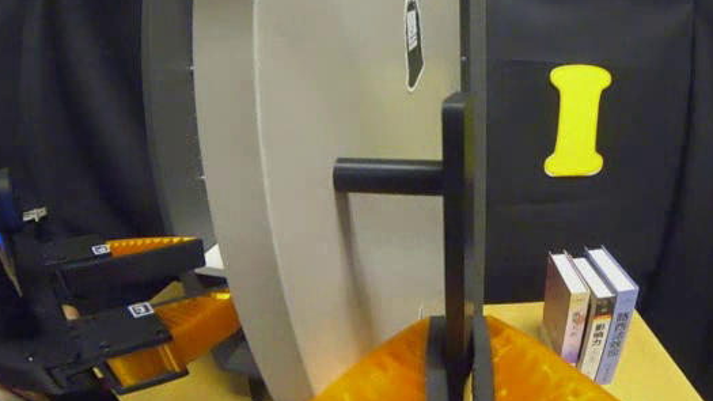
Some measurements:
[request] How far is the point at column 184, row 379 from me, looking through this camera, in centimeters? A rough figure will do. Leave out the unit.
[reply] 72
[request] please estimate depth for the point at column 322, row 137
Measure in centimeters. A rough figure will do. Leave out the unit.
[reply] 11
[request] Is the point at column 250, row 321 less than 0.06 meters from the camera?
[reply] no
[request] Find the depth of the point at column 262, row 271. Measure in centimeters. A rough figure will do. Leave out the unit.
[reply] 10
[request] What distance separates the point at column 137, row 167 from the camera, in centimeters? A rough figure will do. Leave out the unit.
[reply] 103
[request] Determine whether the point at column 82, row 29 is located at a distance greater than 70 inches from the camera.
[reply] no
